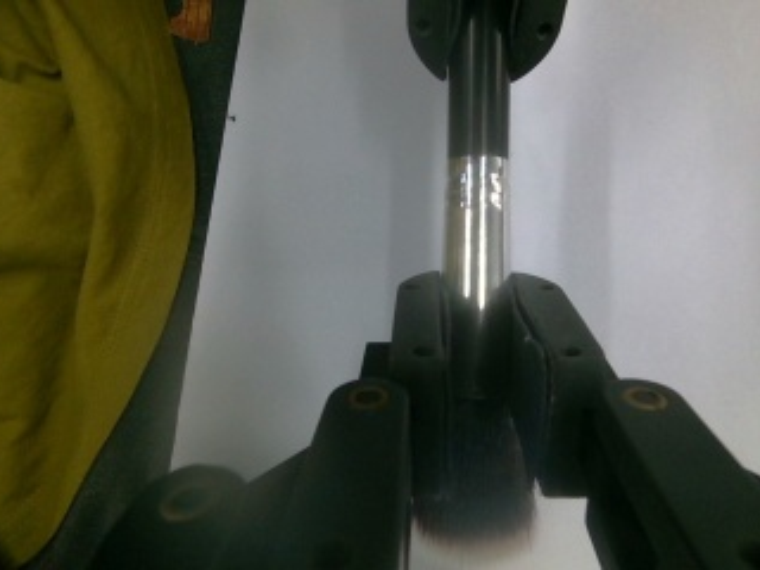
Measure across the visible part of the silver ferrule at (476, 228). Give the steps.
True size ≈ 2.6 cm
Endpoints: (476, 157), (476, 307)
Size in pixels = 307 - 157 = 150 px
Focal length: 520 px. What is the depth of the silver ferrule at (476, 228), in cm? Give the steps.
Distance from the camera = focal length * true size / size in pixels = 520 * 2.6 / 150 = 9.0 cm
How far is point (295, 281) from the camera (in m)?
0.160
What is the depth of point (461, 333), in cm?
9.3
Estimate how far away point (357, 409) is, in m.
0.067
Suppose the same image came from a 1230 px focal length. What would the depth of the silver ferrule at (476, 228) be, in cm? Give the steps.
Distance from the camera = focal length * true size / size in pixels = 1230 * 2.6 / 150 = 21.3 cm
